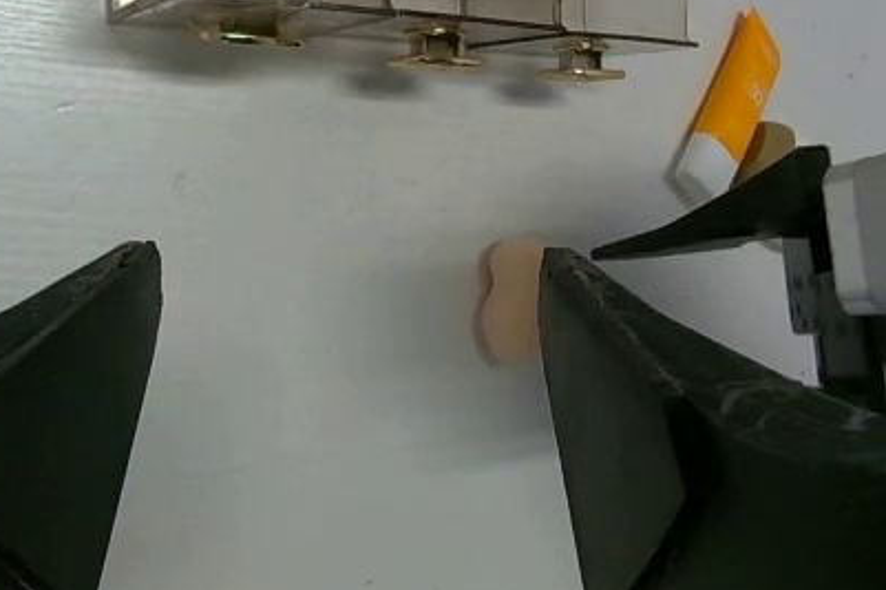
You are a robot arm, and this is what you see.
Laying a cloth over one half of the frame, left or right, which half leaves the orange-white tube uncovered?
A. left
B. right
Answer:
A. left
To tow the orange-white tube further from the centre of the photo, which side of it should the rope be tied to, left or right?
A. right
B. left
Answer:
A. right
